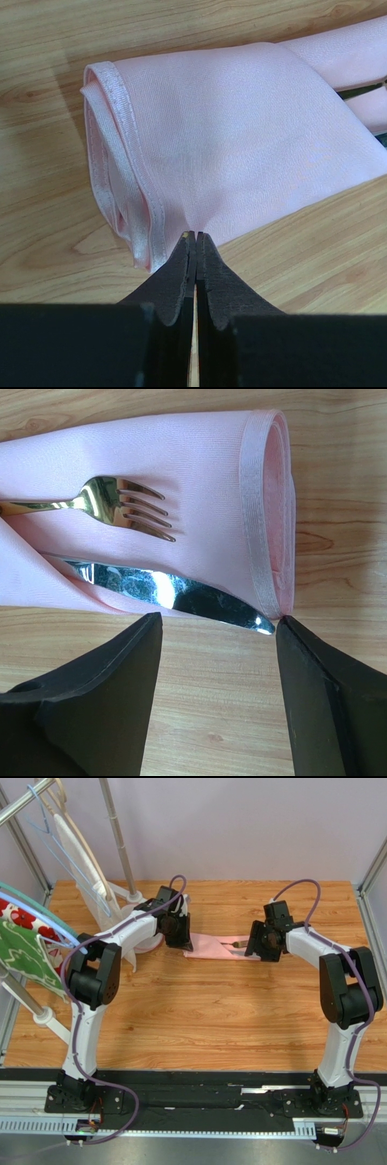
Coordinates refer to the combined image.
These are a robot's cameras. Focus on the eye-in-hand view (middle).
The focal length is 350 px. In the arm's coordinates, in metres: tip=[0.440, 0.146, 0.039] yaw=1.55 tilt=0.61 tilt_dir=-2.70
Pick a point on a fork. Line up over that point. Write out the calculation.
Fork: pixel (121, 502)
Where the gripper would land: (217, 620)
Error right in the picture ≈ -0.045 m
Error up in the picture ≈ 0.048 m
Picture right, in the arm's axes = (cos(yaw), sin(yaw)) = (cos(1.55), sin(1.55)) = (0.021, 1.000)
Picture up, in the arm's axes = (-sin(yaw), cos(yaw)) = (-1.000, 0.021)
Move = error right × picture right + error up × picture up = -0.045 × (0.021, 1.000) + 0.048 × (-1.000, 0.021) = (-0.049, -0.044) m
Goal = tip + move = (0.440, 0.146) + (-0.049, -0.044) = (0.391, 0.102) m
Length of the move = √((-0.049)² + (-0.044)²) = 0.066 m
Lined up before moving (within 0.02 m)? 0.066 ≥ 0.02, so no
